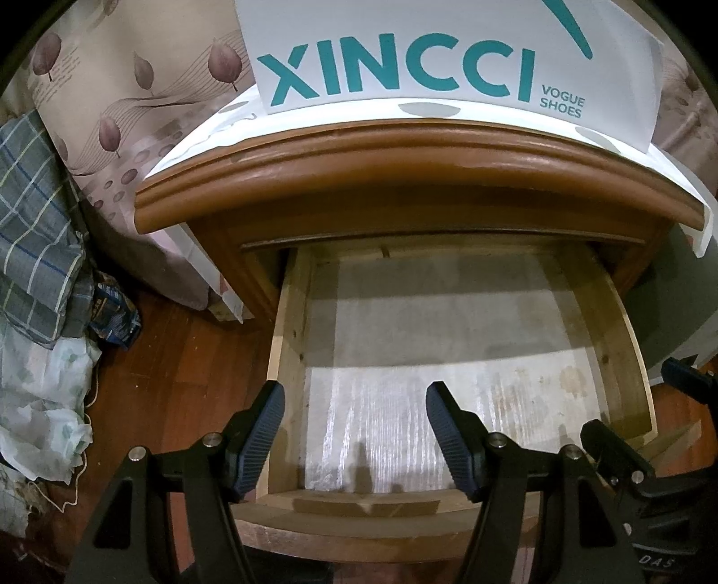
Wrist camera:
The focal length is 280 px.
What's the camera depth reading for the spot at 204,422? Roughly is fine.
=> 52 cm
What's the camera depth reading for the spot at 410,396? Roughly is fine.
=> 25 cm
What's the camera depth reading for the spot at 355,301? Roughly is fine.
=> 32 cm
